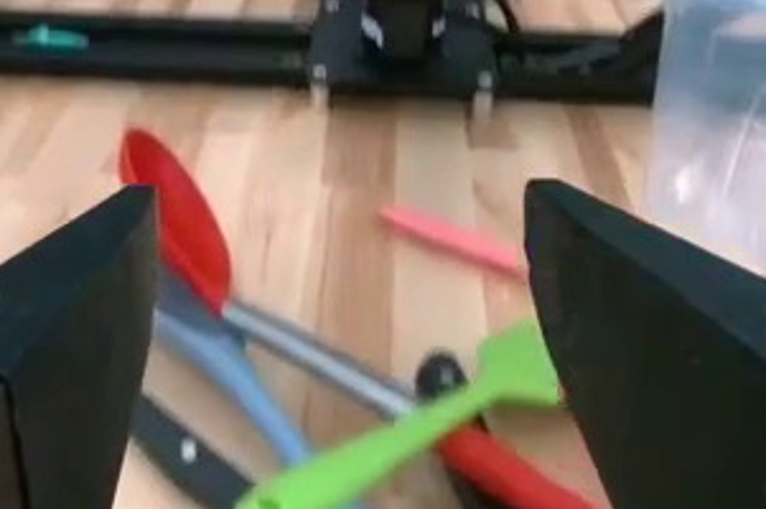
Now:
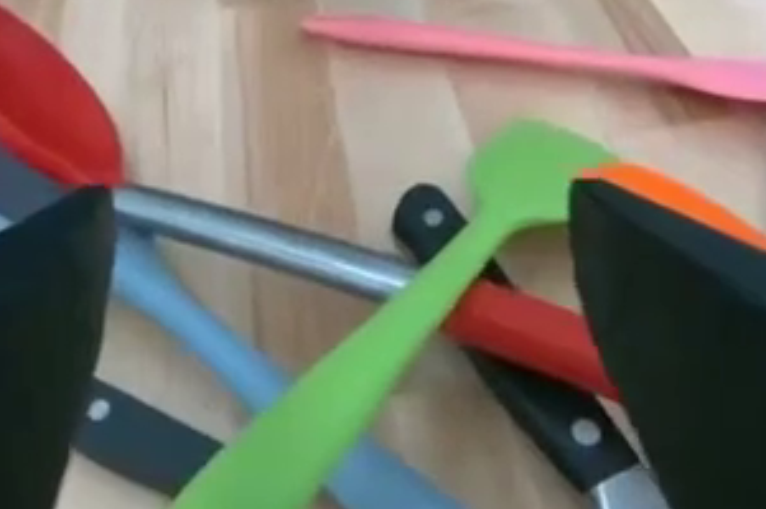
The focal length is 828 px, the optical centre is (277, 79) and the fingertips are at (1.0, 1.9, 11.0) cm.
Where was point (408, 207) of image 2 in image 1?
[430, 365]
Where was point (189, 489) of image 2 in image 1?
[236, 508]
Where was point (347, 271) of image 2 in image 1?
[375, 394]
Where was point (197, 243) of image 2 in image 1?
[274, 351]
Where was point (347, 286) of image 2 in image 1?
[372, 405]
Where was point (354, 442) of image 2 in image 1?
[354, 503]
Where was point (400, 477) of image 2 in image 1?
out of view
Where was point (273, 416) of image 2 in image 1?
[301, 470]
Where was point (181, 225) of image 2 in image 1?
[263, 333]
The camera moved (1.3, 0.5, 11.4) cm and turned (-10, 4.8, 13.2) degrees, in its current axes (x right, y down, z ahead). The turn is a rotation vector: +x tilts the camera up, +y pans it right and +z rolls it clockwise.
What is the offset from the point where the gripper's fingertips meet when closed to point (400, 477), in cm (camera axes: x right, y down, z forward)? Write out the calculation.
In image 1: out of view, so can't triangulate
Depth ≈ 19.2 cm
Right of the camera = (x - centre x) * depth / focal length = (400 - 277) * 19.2 / 828 = 2.9 cm
Down from the camera = (y - centre y) * depth / focal length = (477 - 79) * 19.2 / 828 = 9.2 cm
Offset = (right, down, depth) - fingertips = (2.9, 9.2, 19.2) - (1.0, 1.9, 11.0) = (1.9, 7.3, 8.2) cm
Between the fingers? no
